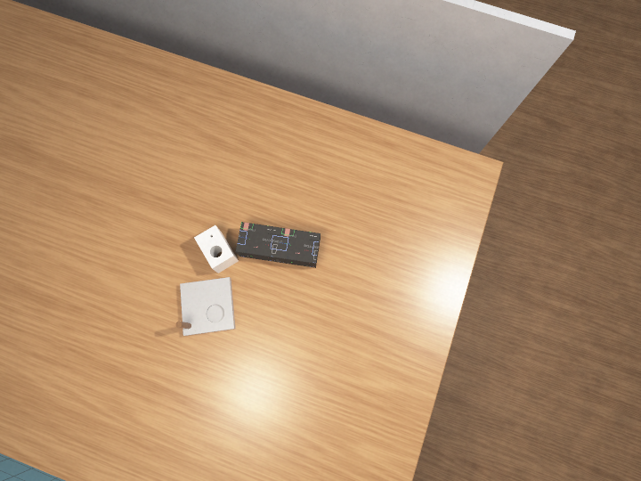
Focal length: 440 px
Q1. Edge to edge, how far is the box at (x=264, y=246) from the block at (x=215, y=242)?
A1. roughly 0.6 cm

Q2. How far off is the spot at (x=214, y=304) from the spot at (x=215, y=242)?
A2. roughly 11.9 cm

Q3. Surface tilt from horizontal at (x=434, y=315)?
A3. roughly 0 degrees

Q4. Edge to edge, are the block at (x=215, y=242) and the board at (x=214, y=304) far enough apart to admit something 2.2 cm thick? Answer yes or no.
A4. no

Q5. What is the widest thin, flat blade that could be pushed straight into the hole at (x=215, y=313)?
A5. roughly 3.5 cm

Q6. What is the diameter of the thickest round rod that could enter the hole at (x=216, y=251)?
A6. roughly 2.3 cm

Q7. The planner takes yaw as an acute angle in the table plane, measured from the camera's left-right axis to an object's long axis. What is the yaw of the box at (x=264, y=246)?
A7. roughly 9 degrees

